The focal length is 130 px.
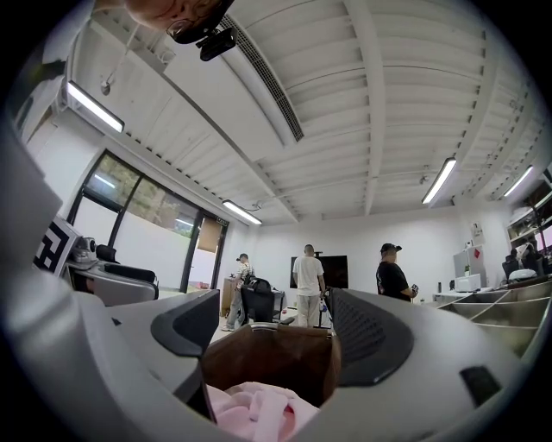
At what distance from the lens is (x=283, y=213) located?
364.3 centimetres

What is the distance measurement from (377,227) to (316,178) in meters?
1.996

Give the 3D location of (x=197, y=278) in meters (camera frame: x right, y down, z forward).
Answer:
(-2.113, 1.487, 2.970)

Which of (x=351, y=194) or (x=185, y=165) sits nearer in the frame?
(x=185, y=165)

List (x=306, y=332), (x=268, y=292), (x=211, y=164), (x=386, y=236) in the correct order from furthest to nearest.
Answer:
(x=386, y=236) > (x=211, y=164) > (x=268, y=292) > (x=306, y=332)

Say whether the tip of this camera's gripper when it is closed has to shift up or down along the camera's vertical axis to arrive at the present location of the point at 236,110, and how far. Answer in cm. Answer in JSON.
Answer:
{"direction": "up", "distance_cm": 114.7}

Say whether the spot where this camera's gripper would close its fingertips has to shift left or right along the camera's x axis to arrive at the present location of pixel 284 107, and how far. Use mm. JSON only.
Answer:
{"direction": "right", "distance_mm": 66}

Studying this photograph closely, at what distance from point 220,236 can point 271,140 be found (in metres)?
3.187

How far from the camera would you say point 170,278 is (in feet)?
7.725

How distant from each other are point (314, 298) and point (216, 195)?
10.538ft

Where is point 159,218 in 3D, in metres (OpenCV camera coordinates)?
(-2.577, -0.072, 2.246)

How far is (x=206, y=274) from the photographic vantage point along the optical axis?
10.511 ft

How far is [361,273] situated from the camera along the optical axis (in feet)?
8.416

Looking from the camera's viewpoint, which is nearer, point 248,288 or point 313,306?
point 248,288

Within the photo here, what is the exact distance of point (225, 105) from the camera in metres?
0.962

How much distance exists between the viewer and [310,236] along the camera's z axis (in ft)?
11.475

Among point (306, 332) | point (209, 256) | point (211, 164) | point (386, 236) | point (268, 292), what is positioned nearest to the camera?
point (306, 332)

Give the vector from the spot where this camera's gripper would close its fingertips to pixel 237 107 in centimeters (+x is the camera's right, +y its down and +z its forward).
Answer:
(-38.2, -116.0, 88.0)

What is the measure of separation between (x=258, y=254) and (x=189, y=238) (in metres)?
2.064

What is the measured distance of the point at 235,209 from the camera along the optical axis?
2.747 metres

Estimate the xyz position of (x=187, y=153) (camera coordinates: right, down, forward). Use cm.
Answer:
(-157.9, -120.5, 185.2)

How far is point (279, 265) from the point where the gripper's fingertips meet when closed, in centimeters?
368.8

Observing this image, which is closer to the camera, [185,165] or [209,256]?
[185,165]

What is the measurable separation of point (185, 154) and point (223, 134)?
1038mm

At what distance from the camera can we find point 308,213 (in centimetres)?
367.2

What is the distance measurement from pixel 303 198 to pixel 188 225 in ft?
9.510

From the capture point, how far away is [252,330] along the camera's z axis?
37.2 cm
